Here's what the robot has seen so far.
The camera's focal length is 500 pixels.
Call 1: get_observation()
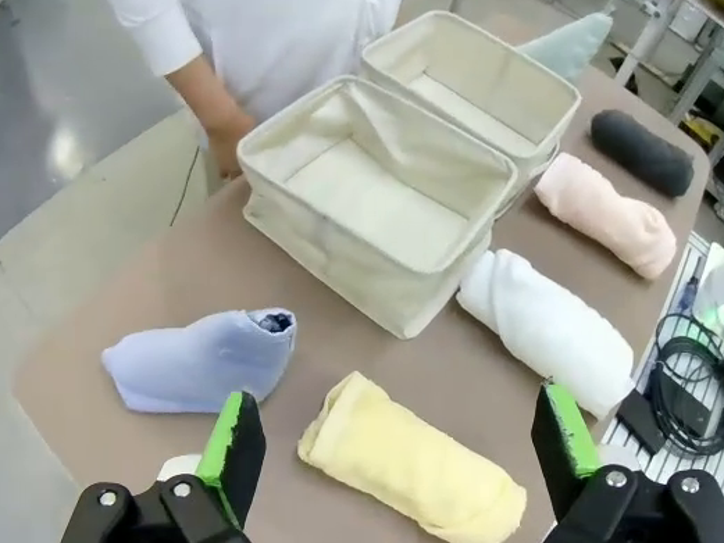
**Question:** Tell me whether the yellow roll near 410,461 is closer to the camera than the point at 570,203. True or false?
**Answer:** True

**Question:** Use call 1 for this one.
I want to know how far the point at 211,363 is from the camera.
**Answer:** 0.427 m.

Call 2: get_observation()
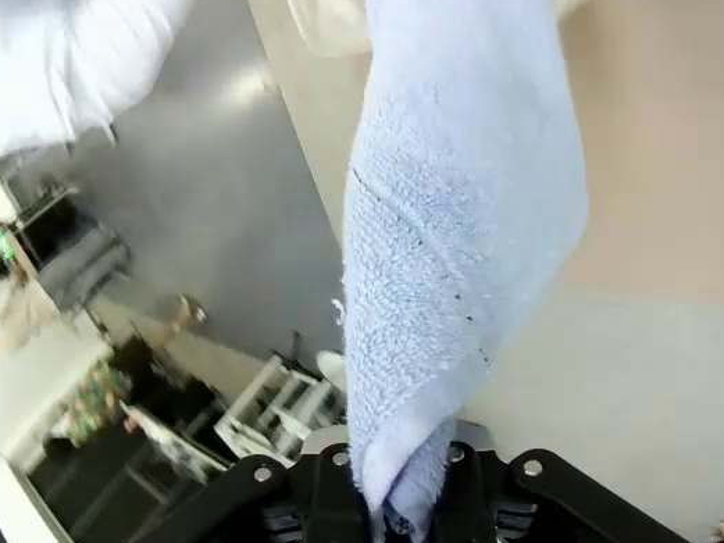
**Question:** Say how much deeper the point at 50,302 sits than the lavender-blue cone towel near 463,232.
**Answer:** The gap is 3.576 m.

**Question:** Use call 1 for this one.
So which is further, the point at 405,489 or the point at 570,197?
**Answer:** The point at 570,197 is deeper.

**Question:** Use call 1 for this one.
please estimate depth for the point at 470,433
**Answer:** Its depth is about 0.545 m.

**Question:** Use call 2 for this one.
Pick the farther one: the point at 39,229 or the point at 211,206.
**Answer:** The point at 39,229 sits farther back.

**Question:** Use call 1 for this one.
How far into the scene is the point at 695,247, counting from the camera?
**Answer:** Close to 0.940 m.

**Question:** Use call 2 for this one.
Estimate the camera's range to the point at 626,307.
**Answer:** 1.728 m, roughly.

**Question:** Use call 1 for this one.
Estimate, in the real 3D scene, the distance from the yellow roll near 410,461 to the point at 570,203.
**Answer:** That's roughly 0.434 m.

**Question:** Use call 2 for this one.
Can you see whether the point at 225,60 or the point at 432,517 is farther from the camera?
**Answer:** The point at 225,60 is farther.

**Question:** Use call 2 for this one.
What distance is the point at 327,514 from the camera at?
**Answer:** 0.094 m.

